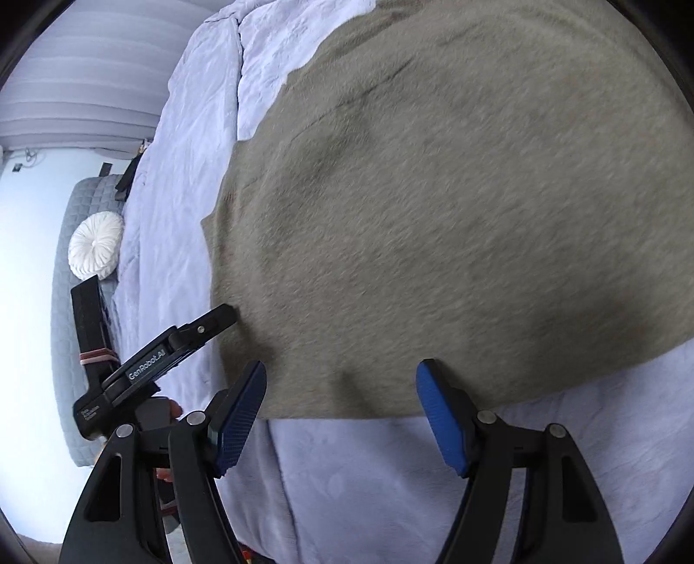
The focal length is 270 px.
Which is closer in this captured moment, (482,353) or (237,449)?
(237,449)

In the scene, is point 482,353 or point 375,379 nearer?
point 482,353

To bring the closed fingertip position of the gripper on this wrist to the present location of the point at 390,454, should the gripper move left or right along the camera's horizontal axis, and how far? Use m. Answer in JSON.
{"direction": "right", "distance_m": 0.027}

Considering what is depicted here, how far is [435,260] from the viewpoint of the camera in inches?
4.70

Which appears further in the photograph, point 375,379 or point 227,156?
point 227,156

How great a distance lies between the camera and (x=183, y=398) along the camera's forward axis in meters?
0.347

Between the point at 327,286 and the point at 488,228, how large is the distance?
0.098m

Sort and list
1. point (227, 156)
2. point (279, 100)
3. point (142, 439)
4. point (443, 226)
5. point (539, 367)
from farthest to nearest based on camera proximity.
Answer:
point (227, 156)
point (279, 100)
point (443, 226)
point (539, 367)
point (142, 439)

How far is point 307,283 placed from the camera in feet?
0.564

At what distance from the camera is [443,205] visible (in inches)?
4.55

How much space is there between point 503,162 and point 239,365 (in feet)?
0.773

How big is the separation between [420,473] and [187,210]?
0.415 m

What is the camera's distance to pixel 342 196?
0.154 metres

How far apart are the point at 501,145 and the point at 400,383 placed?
129 mm

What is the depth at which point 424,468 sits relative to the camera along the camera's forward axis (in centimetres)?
11.6

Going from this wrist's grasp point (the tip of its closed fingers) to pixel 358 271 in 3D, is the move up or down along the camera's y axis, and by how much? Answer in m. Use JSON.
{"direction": "up", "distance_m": 0.050}

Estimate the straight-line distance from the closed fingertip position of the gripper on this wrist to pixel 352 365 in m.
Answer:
0.021

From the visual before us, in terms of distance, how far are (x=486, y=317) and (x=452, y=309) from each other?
0.017m

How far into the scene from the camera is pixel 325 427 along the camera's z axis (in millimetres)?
160

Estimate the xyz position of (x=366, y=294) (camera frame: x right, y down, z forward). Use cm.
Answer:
(1.4, -0.1, 14.4)

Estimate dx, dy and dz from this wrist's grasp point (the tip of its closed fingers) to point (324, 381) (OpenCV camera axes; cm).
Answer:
(-1.2, 1.8, 3.3)

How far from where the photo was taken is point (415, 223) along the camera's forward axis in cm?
12.5

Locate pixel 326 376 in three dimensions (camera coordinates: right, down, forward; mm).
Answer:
(-9, 51, 162)

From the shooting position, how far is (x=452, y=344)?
113mm

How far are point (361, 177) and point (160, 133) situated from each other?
0.945 metres

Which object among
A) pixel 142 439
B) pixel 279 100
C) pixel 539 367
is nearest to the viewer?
pixel 142 439

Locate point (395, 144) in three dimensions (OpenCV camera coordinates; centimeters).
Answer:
(3.1, -8.4, 13.0)
